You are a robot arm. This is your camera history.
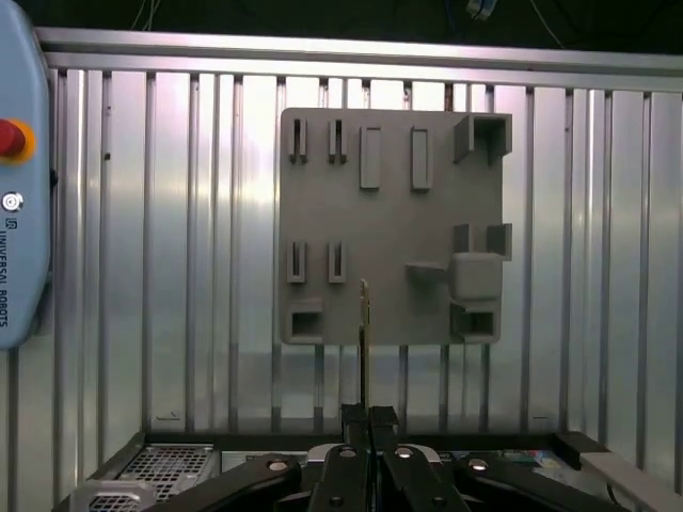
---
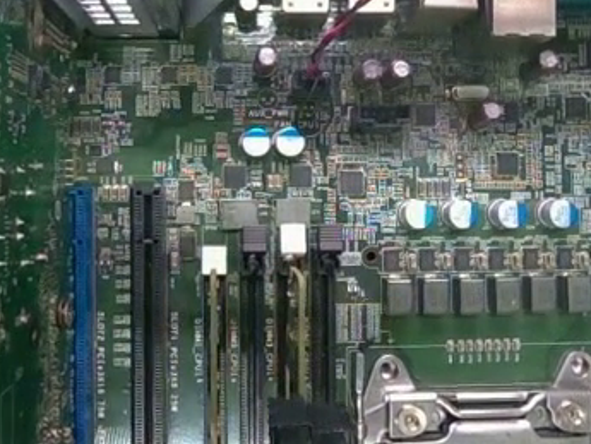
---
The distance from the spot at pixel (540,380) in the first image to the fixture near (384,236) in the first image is 20.6 centimetres.
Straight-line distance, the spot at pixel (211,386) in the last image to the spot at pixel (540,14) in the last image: 13.1 centimetres.
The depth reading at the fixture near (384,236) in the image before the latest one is 39.1 centimetres.
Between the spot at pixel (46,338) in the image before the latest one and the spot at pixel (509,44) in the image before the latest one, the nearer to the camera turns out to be the spot at pixel (46,338) in the image before the latest one.
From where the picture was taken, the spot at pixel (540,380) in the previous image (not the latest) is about 40.5 centimetres away.
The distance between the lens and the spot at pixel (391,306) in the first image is 39.2 centimetres.
